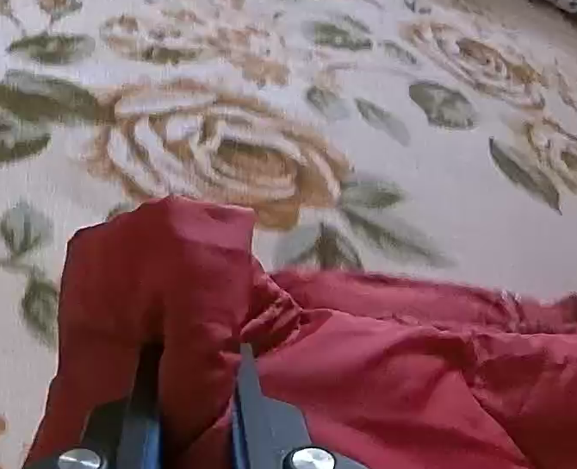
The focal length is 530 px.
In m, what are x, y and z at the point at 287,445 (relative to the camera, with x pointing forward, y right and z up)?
(0.083, 0.001, -0.034)

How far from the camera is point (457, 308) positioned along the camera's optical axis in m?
0.284

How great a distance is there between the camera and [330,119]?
39.3cm

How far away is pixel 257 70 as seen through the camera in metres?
0.400

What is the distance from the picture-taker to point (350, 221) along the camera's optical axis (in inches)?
13.50

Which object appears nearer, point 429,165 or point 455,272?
point 455,272

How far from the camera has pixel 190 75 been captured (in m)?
0.371

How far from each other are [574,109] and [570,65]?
12.6 cm

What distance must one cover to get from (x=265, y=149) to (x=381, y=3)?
0.988 feet

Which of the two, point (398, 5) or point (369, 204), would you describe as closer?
point (369, 204)

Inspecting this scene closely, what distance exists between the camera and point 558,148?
0.501m

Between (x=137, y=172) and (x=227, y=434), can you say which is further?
(x=137, y=172)

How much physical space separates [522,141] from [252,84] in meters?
0.275

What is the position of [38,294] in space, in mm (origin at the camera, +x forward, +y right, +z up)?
(246, -125, -31)

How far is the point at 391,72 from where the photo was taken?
1.514 ft

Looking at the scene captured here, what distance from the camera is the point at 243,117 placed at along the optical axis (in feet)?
1.194

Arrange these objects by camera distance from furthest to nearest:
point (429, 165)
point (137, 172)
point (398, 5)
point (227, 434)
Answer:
point (398, 5) > point (429, 165) > point (137, 172) > point (227, 434)

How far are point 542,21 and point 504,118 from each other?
0.359 meters

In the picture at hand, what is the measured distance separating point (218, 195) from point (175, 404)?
0.786 feet

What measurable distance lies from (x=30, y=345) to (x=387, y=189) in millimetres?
255

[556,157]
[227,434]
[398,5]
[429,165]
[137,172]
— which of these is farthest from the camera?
[398,5]

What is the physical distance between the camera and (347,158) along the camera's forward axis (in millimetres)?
375

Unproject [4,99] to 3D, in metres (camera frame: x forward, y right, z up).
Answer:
(0.302, -0.182, 0.089)
